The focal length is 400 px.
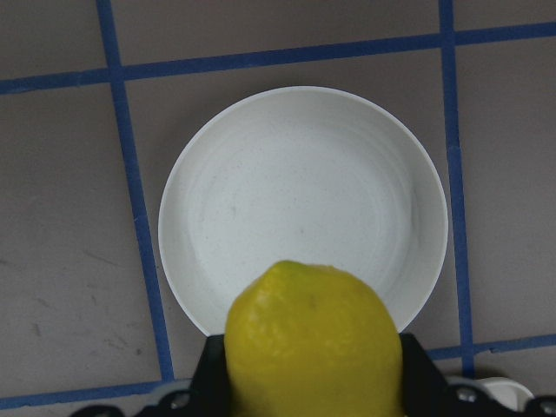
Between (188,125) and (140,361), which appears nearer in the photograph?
(188,125)

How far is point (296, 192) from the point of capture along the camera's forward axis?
11.62 inches

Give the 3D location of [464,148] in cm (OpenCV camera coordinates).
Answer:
(13.6, -4.4, 29.7)

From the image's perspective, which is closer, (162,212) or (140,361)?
(162,212)

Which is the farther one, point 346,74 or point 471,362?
point 471,362

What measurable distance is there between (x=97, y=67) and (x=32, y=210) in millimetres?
115

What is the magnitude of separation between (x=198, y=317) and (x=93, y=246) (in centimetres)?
9.7

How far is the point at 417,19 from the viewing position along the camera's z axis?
283mm

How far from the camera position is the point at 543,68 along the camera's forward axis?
11.42 inches

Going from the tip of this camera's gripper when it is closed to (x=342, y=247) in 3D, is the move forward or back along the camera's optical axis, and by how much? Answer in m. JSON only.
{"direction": "forward", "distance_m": 0.143}

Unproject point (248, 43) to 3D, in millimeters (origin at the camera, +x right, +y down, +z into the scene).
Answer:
(-22, -116, 282)

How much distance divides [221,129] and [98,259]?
0.449 ft

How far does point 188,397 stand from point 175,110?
0.722ft

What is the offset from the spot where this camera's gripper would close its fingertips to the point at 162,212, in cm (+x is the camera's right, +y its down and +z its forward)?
(-9.0, -5.5, 11.1)

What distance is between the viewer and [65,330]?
312mm

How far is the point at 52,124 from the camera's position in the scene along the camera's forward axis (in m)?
0.288

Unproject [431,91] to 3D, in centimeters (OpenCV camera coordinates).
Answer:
(10.9, -8.4, 29.0)

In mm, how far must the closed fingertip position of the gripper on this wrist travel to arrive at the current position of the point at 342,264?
150

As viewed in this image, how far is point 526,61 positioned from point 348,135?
14.0 centimetres

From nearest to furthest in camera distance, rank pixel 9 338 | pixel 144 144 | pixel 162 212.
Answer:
pixel 162 212, pixel 144 144, pixel 9 338

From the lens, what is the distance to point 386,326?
0.138m

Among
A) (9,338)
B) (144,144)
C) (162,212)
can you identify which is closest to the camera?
(162,212)

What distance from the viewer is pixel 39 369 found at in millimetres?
316

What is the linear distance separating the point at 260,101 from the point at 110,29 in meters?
0.118

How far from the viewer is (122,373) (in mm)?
318

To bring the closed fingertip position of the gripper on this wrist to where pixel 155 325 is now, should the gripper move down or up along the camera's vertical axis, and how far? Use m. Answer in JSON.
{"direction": "down", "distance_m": 0.033}

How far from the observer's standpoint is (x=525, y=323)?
320 millimetres
